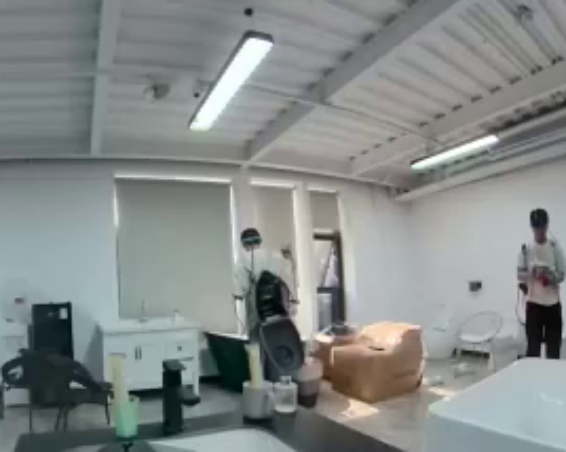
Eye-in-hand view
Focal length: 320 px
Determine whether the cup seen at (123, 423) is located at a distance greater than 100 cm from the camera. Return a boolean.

False

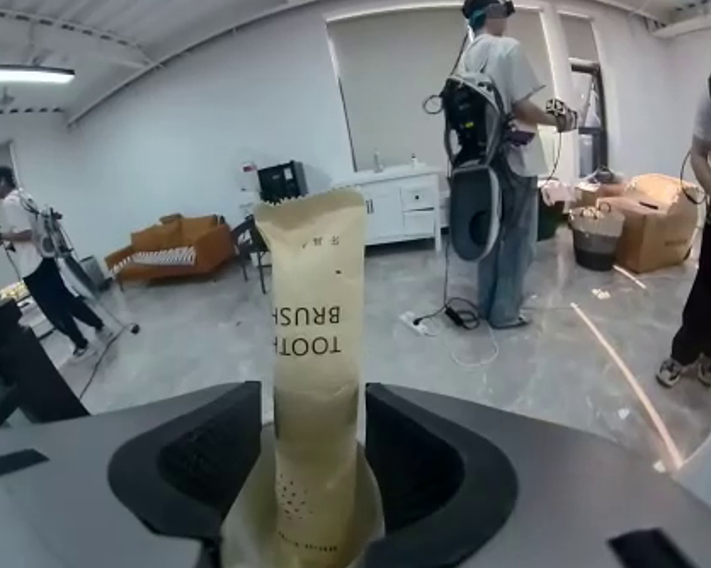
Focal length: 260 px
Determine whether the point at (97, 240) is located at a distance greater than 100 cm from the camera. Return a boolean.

True

